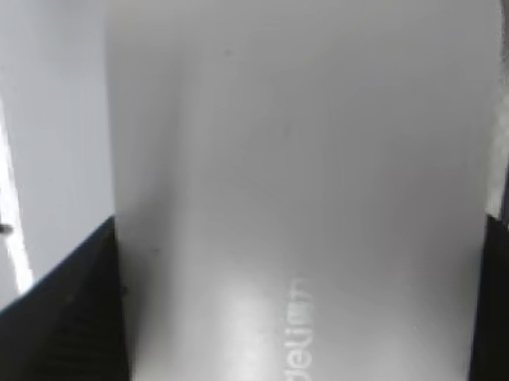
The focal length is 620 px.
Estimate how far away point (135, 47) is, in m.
0.092
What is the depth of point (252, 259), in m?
0.099
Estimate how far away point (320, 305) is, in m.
0.101
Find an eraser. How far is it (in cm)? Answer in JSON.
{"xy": [302, 133], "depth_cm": 9.5}
